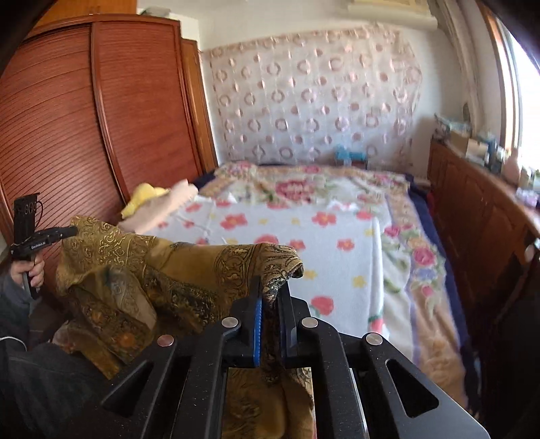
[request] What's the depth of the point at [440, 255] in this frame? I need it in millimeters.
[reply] 605 mm
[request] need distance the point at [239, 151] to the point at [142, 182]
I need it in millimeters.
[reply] 1484 mm
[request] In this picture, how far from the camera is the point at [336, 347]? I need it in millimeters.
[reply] 63 mm
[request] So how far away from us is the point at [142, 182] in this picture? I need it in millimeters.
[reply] 1036 mm
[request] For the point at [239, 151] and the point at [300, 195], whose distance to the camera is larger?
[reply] the point at [239, 151]
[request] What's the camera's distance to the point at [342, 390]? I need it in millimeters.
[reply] 44 mm
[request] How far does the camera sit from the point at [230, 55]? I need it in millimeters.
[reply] 1640 mm
